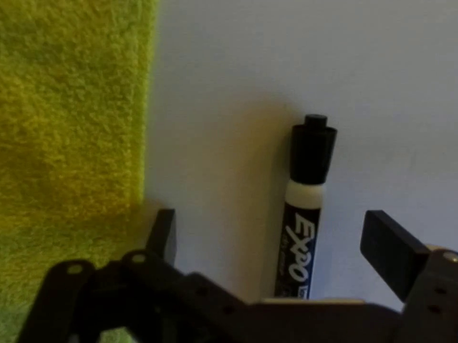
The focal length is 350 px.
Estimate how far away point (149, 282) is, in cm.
10.2
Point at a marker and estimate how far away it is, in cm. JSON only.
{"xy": [313, 136], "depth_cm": 14.4}
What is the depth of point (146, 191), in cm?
15.3
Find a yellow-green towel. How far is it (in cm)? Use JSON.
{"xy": [23, 70], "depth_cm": 12.5}
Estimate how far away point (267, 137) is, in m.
0.156
